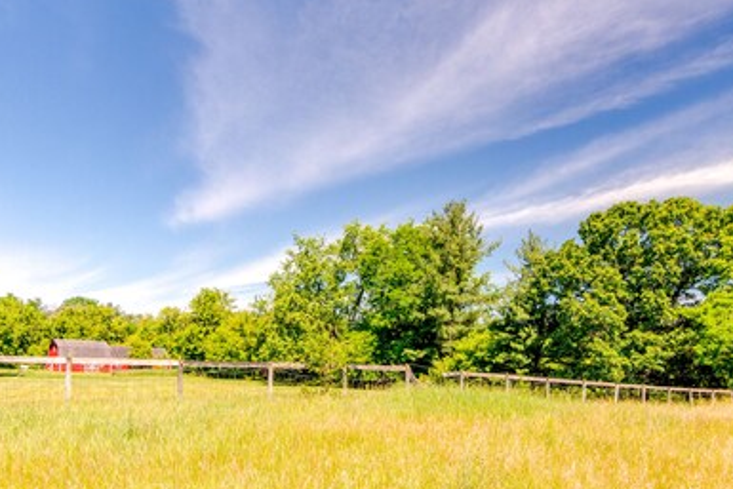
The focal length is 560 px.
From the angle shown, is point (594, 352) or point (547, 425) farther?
point (594, 352)

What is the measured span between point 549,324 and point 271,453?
3107cm

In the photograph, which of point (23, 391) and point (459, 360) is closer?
point (23, 391)

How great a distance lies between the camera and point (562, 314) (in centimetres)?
3396

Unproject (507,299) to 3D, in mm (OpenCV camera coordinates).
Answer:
(9089, 3637, 37097)

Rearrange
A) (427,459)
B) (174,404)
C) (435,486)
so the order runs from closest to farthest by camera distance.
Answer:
(435,486) → (427,459) → (174,404)

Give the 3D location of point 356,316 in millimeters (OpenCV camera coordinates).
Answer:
(-870, 5825, 44718)

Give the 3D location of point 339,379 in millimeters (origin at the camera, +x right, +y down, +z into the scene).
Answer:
(-1094, 5300, 21858)

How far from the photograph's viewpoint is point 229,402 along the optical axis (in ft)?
42.7

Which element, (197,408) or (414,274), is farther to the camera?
(414,274)

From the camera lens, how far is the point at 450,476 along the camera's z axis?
600 centimetres

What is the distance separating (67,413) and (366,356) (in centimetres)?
3248

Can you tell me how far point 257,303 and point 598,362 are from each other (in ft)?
87.1

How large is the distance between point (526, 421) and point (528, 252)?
26972 millimetres

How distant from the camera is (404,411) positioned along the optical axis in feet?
38.9

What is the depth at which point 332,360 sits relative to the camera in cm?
2081

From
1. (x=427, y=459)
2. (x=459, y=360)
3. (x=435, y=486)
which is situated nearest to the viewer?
(x=435, y=486)

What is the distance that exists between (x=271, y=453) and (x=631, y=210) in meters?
36.3

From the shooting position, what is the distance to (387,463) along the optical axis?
671 centimetres

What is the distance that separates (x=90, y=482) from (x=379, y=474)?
300 cm

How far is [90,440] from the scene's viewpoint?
7456 mm

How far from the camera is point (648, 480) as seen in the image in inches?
254

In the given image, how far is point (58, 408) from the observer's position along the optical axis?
36.0 feet
